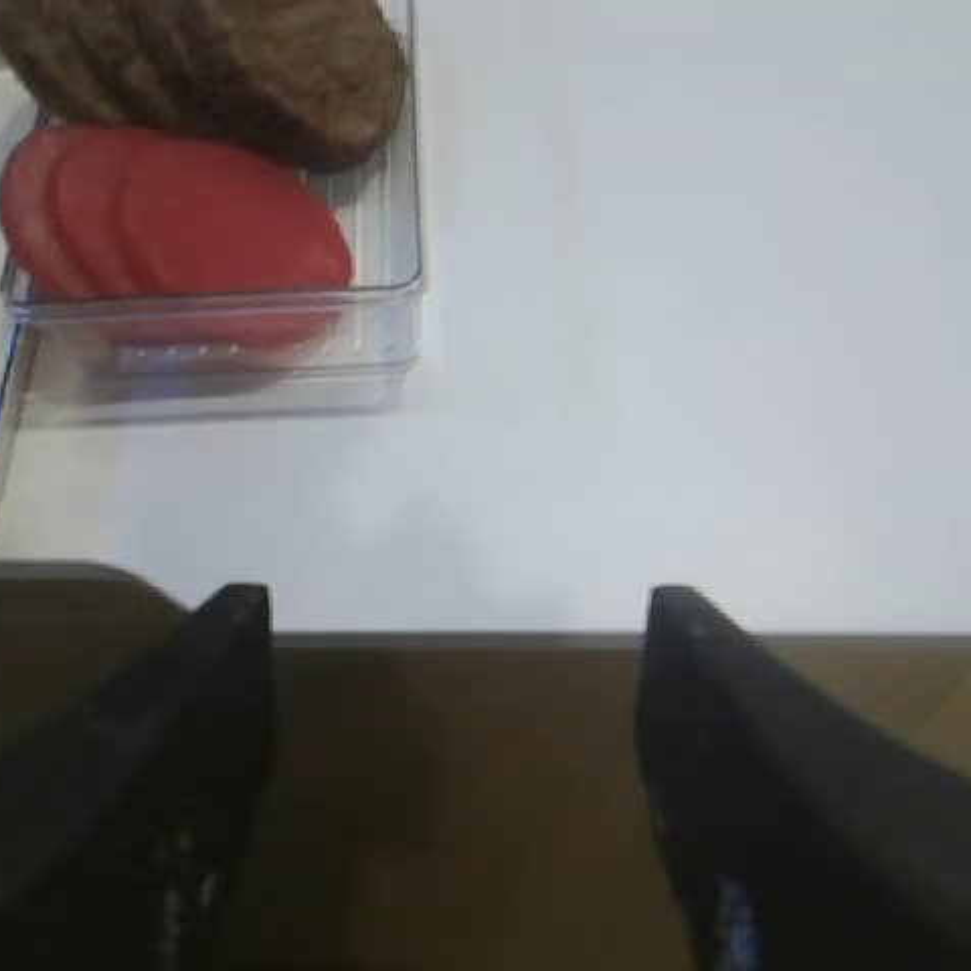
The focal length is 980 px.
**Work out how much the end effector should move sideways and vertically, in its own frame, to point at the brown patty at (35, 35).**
Move the gripper 140 mm left and 76 mm up.

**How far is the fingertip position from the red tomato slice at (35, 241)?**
Estimated at 253 mm.

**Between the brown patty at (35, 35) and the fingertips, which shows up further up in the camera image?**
In the camera image, the brown patty at (35, 35) appears further up.

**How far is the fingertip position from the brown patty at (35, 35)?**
Estimated at 304 mm.

